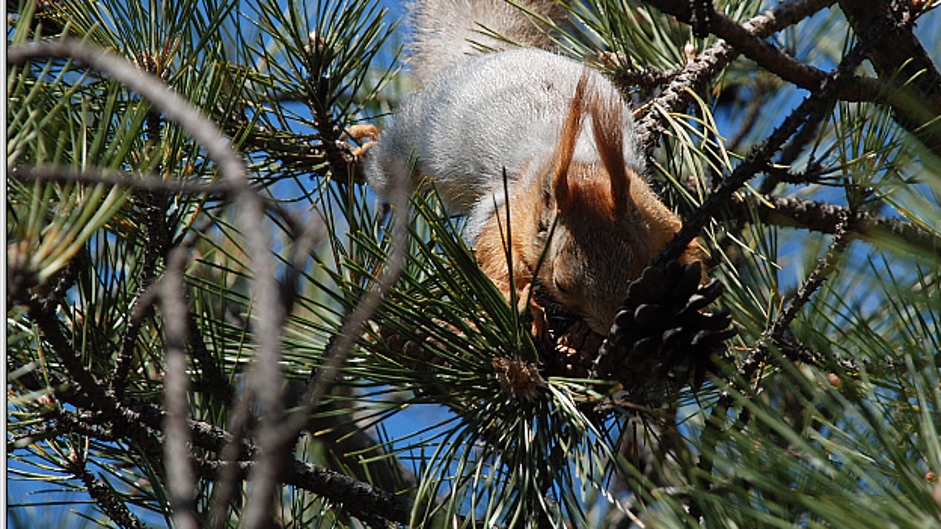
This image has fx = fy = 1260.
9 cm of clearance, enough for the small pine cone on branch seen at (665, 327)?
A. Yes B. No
A
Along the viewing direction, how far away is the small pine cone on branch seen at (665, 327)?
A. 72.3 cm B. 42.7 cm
B
